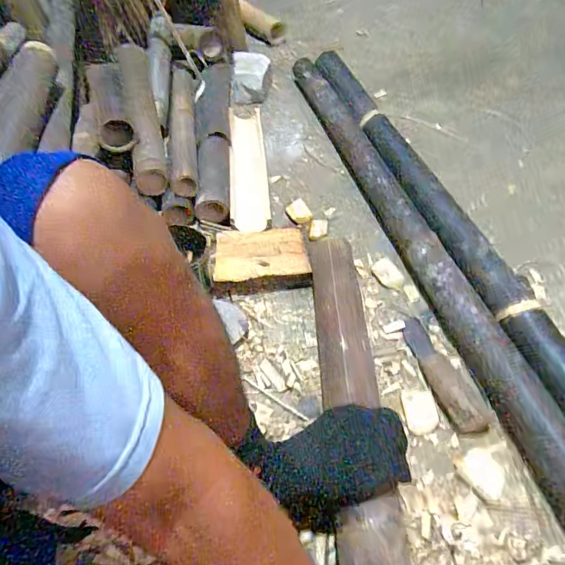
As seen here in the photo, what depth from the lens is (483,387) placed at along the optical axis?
626mm

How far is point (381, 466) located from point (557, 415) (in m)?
0.259

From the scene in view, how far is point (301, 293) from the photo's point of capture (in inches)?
29.77

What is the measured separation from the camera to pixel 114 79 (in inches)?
38.89

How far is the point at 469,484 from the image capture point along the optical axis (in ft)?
1.893

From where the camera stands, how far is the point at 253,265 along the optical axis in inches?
29.22

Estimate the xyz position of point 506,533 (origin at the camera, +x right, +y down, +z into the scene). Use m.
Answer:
(0.265, 0.297, 0.547)

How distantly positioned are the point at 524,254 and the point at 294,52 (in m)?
0.990

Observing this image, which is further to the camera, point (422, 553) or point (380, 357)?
point (380, 357)

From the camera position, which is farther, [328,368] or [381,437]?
[328,368]

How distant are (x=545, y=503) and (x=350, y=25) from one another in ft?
4.293

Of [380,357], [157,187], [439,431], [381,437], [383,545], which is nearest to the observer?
[383,545]

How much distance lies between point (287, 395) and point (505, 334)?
322 millimetres

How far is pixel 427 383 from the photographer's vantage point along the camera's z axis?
65.4 centimetres

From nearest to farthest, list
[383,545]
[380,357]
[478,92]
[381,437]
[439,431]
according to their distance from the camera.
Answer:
[383,545]
[381,437]
[439,431]
[380,357]
[478,92]

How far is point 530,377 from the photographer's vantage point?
24.01 inches

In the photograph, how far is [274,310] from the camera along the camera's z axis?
29.02 inches

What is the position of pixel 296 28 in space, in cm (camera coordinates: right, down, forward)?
(4.2, -80.8, 133.4)

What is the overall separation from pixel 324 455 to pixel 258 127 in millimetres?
801

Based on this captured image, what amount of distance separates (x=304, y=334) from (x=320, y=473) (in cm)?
24.3

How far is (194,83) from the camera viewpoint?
3.274 ft

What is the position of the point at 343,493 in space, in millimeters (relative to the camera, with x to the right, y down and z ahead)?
(68, 236, 505)

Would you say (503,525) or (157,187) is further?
(157,187)
